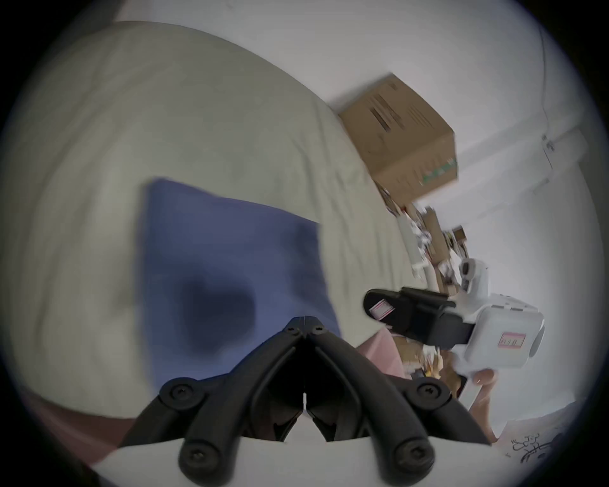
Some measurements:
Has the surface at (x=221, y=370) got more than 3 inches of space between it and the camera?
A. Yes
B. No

A.

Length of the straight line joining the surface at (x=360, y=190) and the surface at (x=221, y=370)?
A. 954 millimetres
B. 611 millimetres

B.

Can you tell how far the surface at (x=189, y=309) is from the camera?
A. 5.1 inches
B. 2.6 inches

A.

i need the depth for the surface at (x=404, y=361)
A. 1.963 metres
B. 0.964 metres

B.

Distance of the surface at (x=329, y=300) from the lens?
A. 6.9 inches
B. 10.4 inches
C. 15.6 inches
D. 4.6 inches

B.

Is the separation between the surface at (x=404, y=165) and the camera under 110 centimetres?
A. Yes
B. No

A.

